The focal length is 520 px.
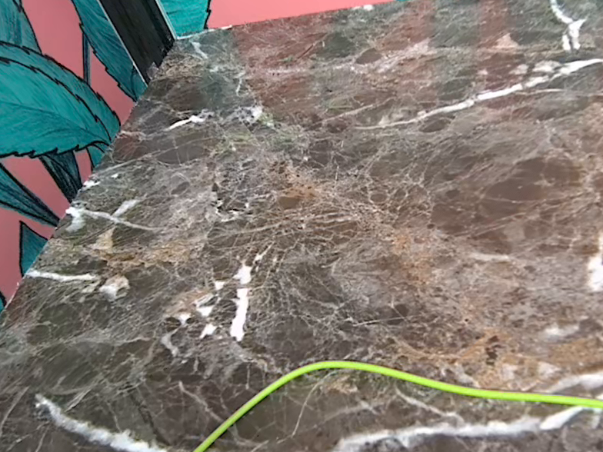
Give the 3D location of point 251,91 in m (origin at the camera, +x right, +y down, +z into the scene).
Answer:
(-0.030, -0.080, 0.351)

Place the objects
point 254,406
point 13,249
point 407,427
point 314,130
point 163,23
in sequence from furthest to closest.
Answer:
point 163,23
point 13,249
point 314,130
point 254,406
point 407,427

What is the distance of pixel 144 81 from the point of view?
0.491 meters

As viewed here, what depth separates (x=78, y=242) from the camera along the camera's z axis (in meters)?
0.297

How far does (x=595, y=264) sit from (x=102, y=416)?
0.202m

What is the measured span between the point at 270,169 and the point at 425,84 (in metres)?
0.101

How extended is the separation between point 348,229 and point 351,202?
0.017 meters

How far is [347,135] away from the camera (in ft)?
0.950

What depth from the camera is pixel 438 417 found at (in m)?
0.168

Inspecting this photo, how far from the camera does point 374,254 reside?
0.226m

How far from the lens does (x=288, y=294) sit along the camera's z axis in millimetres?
226

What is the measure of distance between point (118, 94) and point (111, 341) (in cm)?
27.3

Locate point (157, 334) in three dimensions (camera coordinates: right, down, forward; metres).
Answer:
(-0.061, 0.045, 0.235)

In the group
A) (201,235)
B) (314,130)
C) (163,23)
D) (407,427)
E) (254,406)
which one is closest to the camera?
(407,427)

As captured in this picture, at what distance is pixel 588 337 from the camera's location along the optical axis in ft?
0.554

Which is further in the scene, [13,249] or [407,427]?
[13,249]

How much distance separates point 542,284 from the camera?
0.188m

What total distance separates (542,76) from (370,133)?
9.8 centimetres

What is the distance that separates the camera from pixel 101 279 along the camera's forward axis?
0.888 ft

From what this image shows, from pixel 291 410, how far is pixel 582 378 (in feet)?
0.338

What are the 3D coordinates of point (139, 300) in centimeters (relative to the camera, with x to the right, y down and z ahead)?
(-7.3, 3.3, 25.2)

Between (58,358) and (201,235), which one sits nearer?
(58,358)

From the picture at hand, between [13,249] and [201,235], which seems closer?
[201,235]
